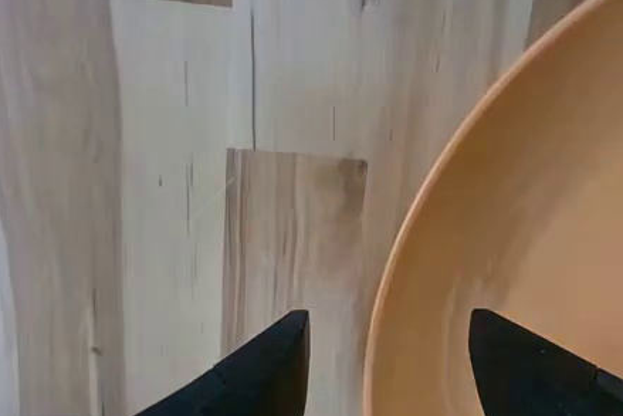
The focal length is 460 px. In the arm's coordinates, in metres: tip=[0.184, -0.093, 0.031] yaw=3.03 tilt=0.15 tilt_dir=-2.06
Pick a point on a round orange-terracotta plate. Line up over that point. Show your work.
Round orange-terracotta plate: pixel (603, 222)
Going straight down, the gripper lands at: (375, 276)
Error right in the picture ~ 0.079 m
Error up in the picture ~ 0.019 m
Picture right, in the arm's axes = (cos(yaw), sin(yaw)) = (cos(3.03), sin(3.03)) = (-0.994, 0.111)
Picture up, in the arm's axes = (-sin(yaw), cos(yaw)) = (-0.111, -0.994)
Move = error right * picture right + error up * picture up = 0.079 * (-0.994, 0.111) + 0.019 * (-0.111, -0.994) = (-0.081, -0.010) m
New position = tip + move = (0.184, -0.093) + (-0.081, -0.010) = (0.103, -0.103) m
Length of the move = sqrt((-0.081)**2 + (-0.010)**2) = 0.082 m
Already lined up (within 0.02 m)? 0.082 >= 0.02, so no
